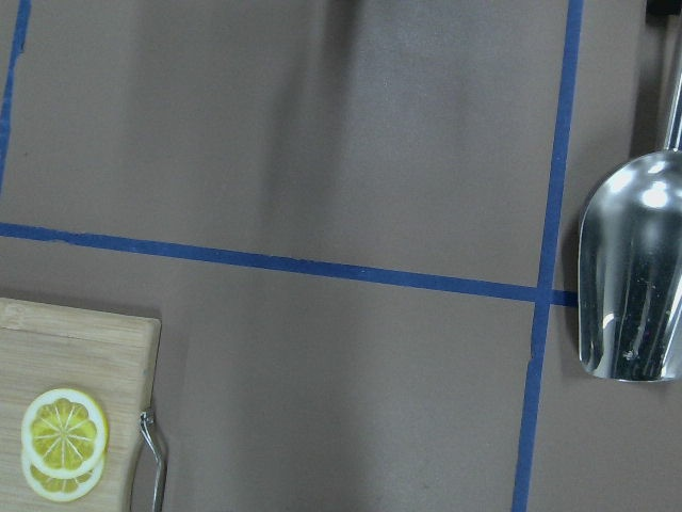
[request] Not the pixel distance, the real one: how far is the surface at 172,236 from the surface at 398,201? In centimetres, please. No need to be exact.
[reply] 16 centimetres.
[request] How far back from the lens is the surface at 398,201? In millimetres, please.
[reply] 337 millimetres.
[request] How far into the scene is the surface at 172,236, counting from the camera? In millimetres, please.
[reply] 347 millimetres.
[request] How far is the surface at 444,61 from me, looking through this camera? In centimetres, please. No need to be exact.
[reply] 34 centimetres.
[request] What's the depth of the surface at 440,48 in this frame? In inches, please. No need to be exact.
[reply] 13 inches.
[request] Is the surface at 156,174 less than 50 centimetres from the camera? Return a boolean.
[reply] True
